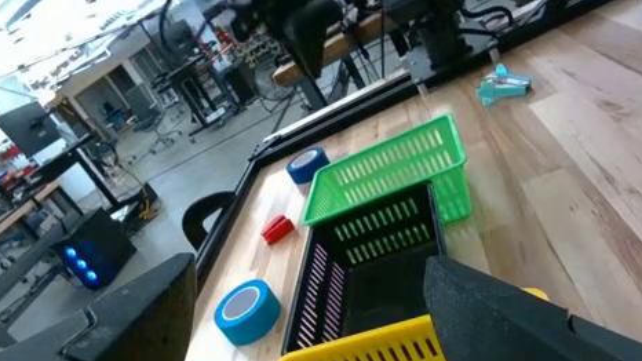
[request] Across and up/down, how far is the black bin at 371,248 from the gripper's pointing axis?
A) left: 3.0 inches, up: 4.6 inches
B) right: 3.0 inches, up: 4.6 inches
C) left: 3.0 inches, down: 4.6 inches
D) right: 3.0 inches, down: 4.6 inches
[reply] D)
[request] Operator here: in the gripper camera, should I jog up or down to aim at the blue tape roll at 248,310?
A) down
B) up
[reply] A)
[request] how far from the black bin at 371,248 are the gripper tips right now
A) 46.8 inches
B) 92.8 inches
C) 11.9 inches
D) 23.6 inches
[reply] C)
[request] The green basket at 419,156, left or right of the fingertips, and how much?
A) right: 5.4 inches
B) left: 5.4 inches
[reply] A)
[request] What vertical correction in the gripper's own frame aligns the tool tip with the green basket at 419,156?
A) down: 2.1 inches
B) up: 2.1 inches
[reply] A)
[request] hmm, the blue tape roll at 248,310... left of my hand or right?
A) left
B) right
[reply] A)
